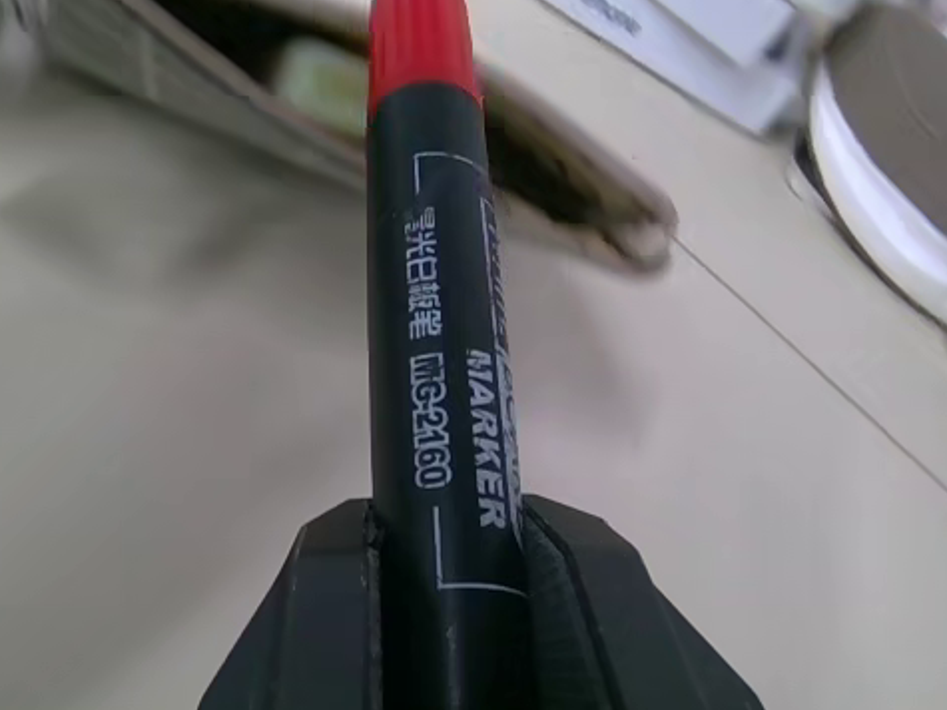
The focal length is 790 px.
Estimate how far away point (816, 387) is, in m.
0.292
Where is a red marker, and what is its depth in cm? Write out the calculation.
Position in the image: (437, 348)
Endpoints: (369, 390), (510, 383)
Apparent size = √((510 - 369)² + (390 - 383)²) = 141 px
Physical size ≈ 1.7 cm
Distance = focal length · physical size / apparent size = 790 · 1.7 / 141 = 9.5 cm
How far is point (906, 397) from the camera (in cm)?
31.1
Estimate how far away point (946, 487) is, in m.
0.290
